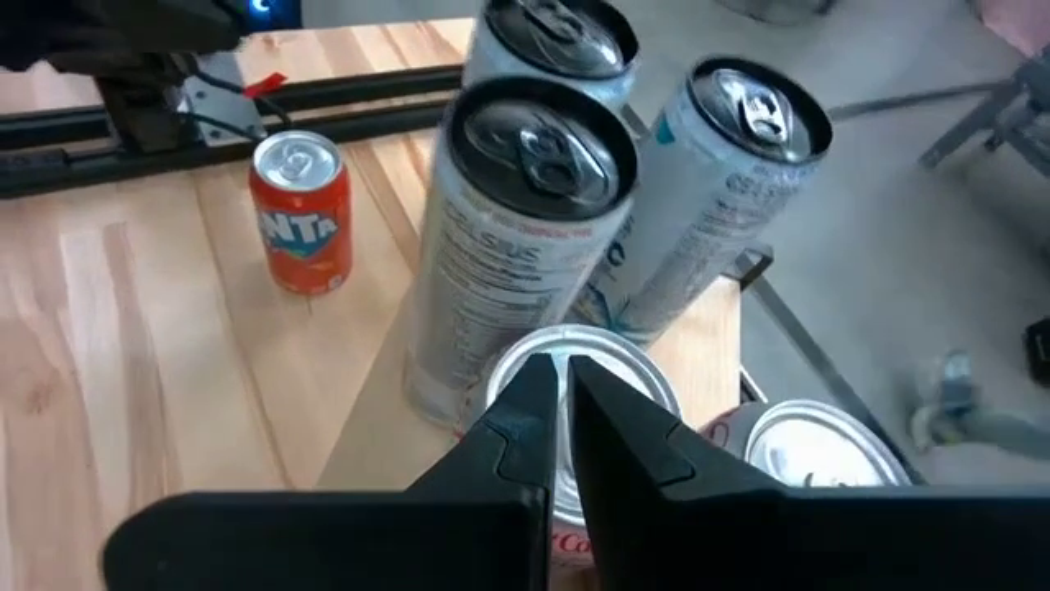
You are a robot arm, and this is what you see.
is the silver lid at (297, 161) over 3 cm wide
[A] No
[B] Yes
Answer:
B
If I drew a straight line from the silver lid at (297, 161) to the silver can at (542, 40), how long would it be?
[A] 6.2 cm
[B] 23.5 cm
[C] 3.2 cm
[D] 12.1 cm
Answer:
B
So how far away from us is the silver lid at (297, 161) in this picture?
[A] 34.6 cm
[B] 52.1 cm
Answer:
A
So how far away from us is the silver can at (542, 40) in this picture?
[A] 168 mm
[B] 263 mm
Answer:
A
